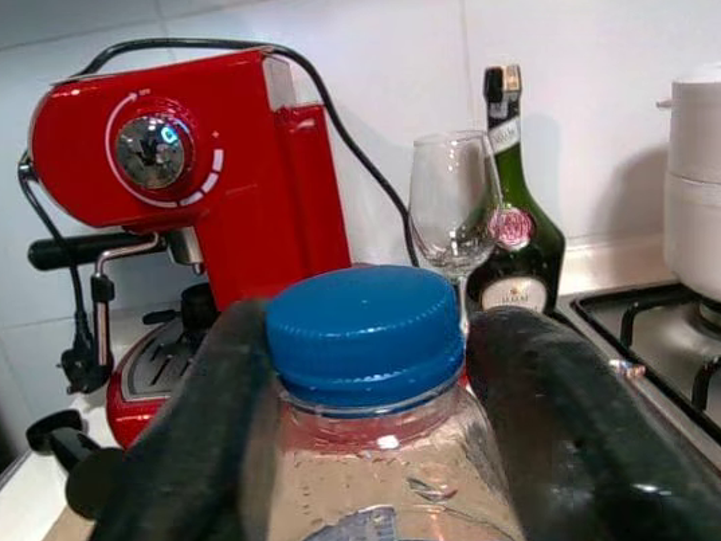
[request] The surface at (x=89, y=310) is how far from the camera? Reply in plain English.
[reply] Maybe 53.0 cm.
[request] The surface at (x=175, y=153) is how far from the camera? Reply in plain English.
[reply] Maybe 34.1 cm.
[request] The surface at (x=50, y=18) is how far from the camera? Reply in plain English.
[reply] Maybe 50.0 cm.
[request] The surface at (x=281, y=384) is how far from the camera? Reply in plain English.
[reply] Maybe 8.3 cm.
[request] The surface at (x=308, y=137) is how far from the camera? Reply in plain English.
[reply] Maybe 39.9 cm.
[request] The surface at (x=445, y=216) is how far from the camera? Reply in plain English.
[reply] Maybe 45.8 cm.
